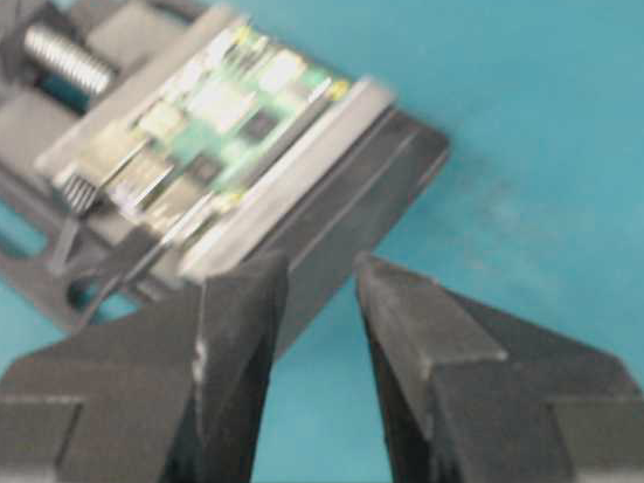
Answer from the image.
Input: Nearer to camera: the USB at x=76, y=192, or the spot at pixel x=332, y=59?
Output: the USB at x=76, y=192
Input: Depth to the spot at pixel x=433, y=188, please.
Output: about 34.8 cm
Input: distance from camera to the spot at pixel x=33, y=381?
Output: about 8.3 cm
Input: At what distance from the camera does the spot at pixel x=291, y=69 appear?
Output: about 30.6 cm
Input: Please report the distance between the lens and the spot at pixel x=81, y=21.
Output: about 37.4 cm
